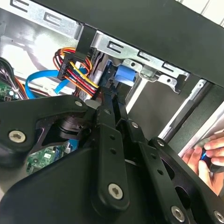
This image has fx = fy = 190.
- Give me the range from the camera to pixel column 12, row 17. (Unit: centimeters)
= 26
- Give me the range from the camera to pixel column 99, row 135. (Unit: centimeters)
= 9
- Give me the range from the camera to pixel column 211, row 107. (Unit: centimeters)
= 17
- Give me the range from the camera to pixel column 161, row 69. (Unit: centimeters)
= 15
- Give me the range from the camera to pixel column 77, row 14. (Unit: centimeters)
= 12
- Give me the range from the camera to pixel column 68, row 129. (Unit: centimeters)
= 11
